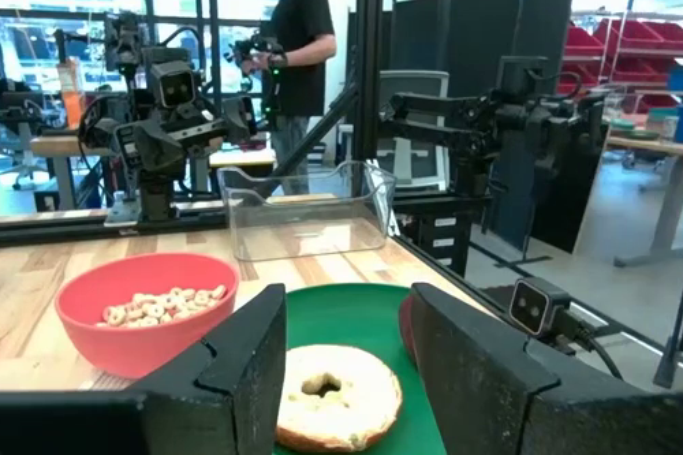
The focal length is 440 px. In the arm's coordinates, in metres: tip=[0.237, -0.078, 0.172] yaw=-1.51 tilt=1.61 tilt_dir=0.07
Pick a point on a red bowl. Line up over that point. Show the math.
Red bowl: at (127, 351)
Going straight down, the gripper lands: below the image
Offset right in the image ≈ -0.144 m
Offset up in the image ≈ 0.184 m
Image right, in the arm's axes = (cos(yaw), sin(yaw)) = (cos(-1.51), sin(-1.51)) = (0.061, -0.998)
Image up, in the arm's axes = (-sin(yaw), cos(yaw)) = (0.998, 0.061)
Move = offset right × image right + offset up × image up = -0.144 × (0.061, -0.998) + 0.184 × (0.998, 0.061) = (0.175, 0.155) m
New position = tip + move = (0.237, -0.078) + (0.175, 0.155) = (0.412, 0.077) m
Distance to move = √(0.175² + 0.155²) = 0.234 m
Lined up already (within 0.02 m)? 0.234 ≥ 0.02, so no
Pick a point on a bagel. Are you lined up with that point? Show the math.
Bagel: at (342, 388)
Going straight down, the gripper lands: below the image
Offset right in the image ≈ 0.016 m
Offset up in the image ≈ 0.175 m
Image right, in the arm's axes = (cos(yaw), sin(yaw)) = (cos(-1.51), sin(-1.51)) = (0.061, -0.998)
Image up, in the arm's axes = (-sin(yaw), cos(yaw)) = (0.998, 0.061)
Move = offset right × image right + offset up × image up = 0.016 × (0.061, -0.998) + 0.175 × (0.998, 0.061) = (0.176, -0.005) m
New position = tip + move = (0.237, -0.078) + (0.176, -0.005) = (0.413, -0.083) m
Distance to move = √(0.176² + (-0.005)²) = 0.176 m
Lined up (within 0.02 m)? 0.176 ≥ 0.02, so no
